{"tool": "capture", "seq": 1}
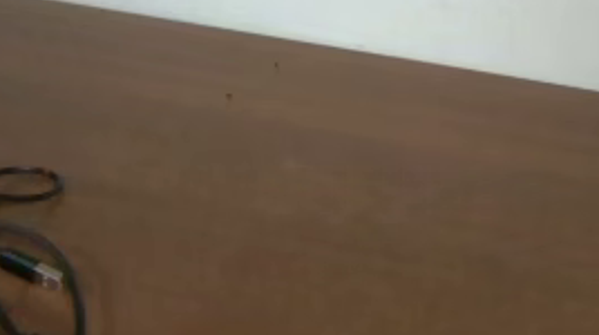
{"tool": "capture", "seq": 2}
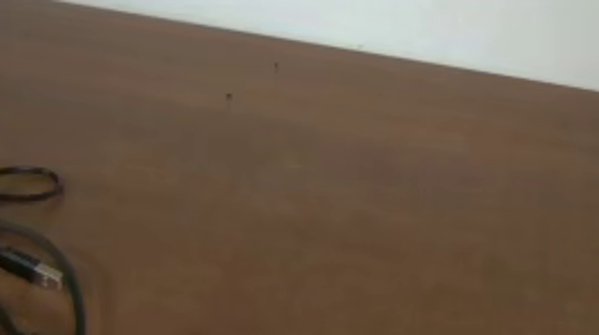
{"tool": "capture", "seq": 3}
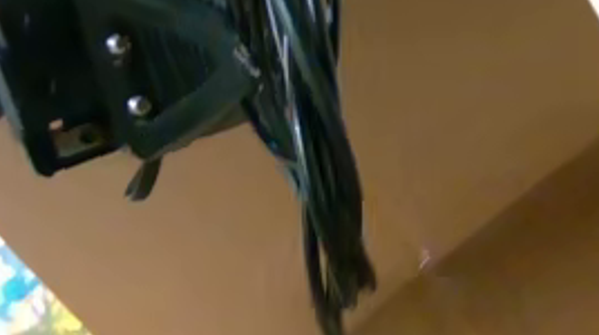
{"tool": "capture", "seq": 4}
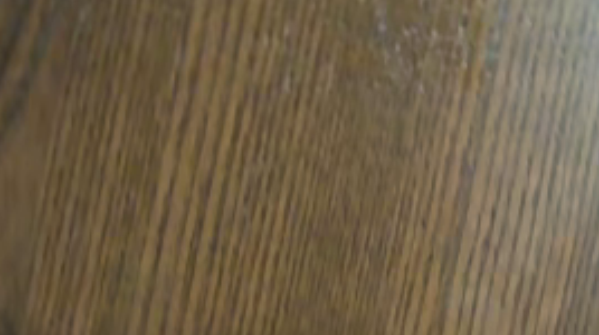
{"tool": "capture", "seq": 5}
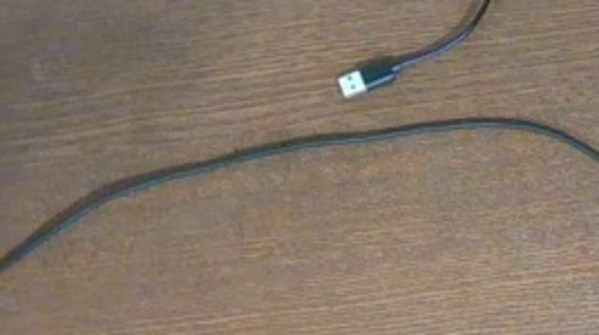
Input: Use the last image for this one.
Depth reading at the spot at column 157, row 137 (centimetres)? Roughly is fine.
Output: 42 centimetres
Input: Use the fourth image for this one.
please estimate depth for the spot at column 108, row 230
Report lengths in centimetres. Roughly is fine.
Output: 14 centimetres
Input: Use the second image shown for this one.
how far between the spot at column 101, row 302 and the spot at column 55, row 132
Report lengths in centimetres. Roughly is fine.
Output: 17 centimetres
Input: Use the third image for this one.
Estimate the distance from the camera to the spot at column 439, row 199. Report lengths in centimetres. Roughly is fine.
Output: 104 centimetres
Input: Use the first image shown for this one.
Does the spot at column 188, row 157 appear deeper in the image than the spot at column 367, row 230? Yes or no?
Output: yes
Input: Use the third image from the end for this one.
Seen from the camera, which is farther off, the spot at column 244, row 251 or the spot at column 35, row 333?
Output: the spot at column 35, row 333
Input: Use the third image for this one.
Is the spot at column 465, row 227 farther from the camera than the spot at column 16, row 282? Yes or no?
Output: no
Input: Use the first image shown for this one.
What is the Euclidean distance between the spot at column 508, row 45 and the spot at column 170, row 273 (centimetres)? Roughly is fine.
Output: 35 centimetres
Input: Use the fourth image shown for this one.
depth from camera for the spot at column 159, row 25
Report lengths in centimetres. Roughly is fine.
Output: 14 centimetres
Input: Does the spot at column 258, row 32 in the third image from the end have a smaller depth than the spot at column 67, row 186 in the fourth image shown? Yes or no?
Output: no
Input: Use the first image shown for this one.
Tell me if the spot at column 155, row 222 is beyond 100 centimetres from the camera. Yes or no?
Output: no
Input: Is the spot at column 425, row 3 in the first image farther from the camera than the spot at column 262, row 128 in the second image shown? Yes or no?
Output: yes
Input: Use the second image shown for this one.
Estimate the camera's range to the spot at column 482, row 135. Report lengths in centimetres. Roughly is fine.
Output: 52 centimetres
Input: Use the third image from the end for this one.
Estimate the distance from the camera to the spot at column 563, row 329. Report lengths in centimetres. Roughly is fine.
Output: 70 centimetres
